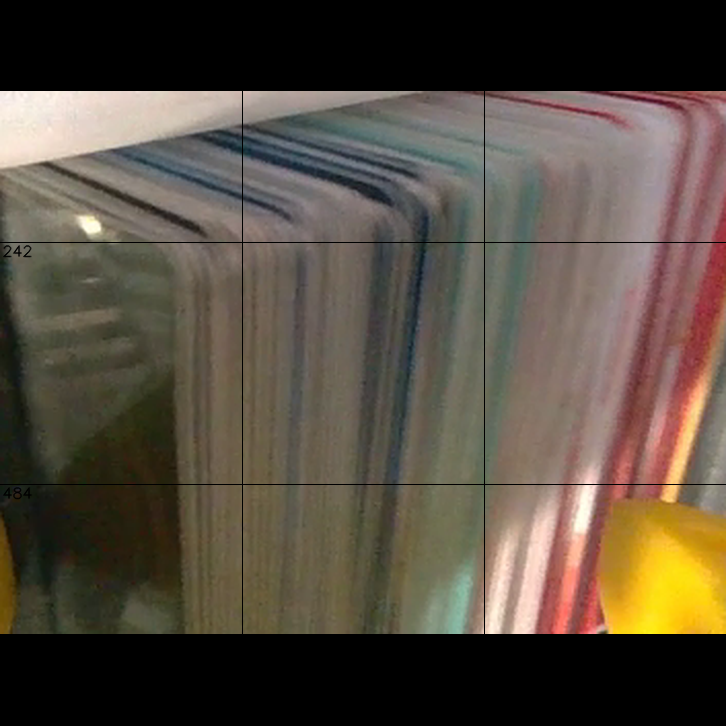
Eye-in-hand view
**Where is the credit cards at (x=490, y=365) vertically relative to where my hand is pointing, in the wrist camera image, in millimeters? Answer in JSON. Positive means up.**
{"up_mm": 22}

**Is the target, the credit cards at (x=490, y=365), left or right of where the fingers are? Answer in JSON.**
{"answer": "right"}

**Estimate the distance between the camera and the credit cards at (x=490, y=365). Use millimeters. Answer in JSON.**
{"answer_mm": 87}

